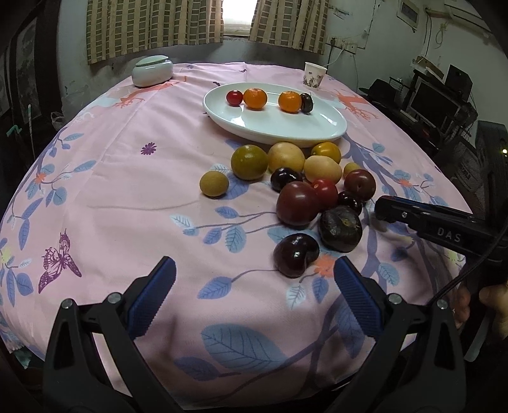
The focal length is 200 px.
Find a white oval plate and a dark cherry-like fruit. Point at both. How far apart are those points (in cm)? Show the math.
White oval plate: pixel (285, 130), depth ≈ 29.9 cm
Dark cherry-like fruit: pixel (294, 254), depth ≈ 13.6 cm
Difference in the image plane ≈ 15.5 cm
Depth difference = 29.9 - 13.6 = 16.3 cm
Distance = √(difference in the image plane² + depth difference²) = √(15.5² + 16.3²) = 22.5 cm
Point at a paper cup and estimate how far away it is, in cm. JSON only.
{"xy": [313, 73], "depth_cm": 48.1}
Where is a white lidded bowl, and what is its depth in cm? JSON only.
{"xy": [153, 71], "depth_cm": 42.3}
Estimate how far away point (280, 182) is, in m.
0.194
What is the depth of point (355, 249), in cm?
16.3
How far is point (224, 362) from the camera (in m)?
0.087
